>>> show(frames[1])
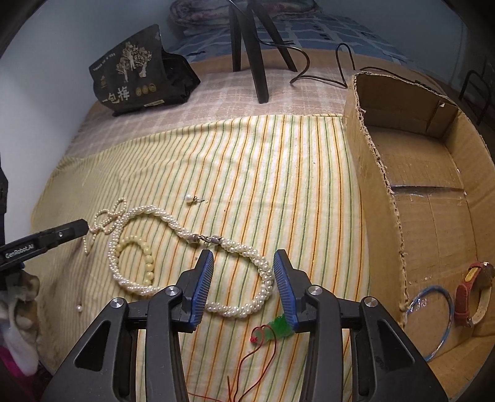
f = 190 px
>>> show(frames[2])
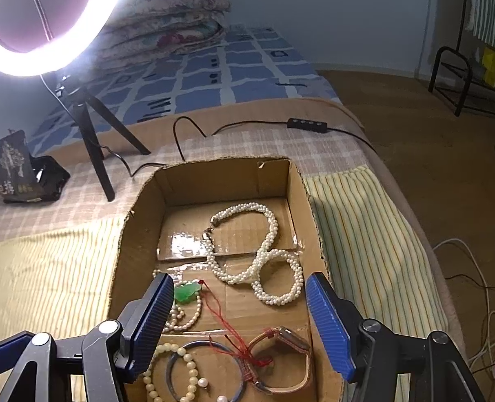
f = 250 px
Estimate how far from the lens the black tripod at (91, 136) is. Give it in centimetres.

Its depth is about 31.2cm.

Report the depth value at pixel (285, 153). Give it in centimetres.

Close to 37.4cm.

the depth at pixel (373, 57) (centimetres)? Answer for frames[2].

It's about 137.9cm away.

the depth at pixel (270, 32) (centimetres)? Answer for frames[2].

Approximately 106.9cm.

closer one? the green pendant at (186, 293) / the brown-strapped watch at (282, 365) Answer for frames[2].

the brown-strapped watch

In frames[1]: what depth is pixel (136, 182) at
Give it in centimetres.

Maybe 20.3cm.

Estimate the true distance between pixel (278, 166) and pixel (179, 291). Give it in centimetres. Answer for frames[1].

The distance is about 13.2cm.

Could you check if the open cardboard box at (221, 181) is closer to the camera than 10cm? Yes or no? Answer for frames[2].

No.

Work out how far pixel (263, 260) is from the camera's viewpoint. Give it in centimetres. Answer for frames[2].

The depth is 23.9cm.

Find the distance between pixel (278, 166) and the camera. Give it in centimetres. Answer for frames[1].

Close to 16.7cm.

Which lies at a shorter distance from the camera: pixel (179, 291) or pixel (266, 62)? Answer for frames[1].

Pixel (179, 291), it seems.

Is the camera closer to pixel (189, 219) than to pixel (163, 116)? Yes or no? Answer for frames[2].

Yes.

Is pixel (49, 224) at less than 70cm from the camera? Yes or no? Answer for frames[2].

Yes.

